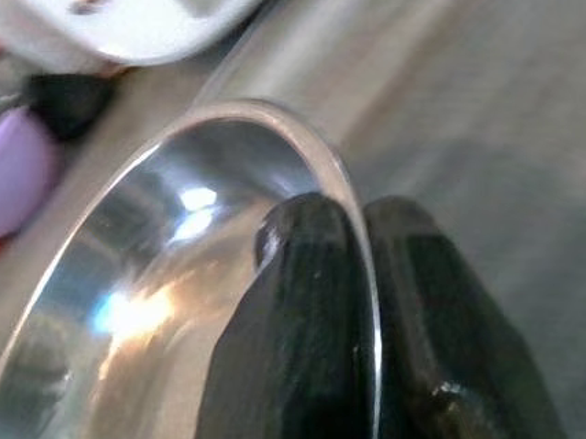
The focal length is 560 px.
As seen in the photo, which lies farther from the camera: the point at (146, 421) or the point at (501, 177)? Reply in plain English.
Looking at the point at (146, 421) and the point at (501, 177), the one further back is the point at (146, 421).
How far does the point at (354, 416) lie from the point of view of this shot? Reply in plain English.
Along the camera's viewing axis, the point at (354, 416) is 6 centimeters out.
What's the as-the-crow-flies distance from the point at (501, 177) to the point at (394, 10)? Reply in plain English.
The distance of the point at (501, 177) from the point at (394, 10) is about 13 centimeters.
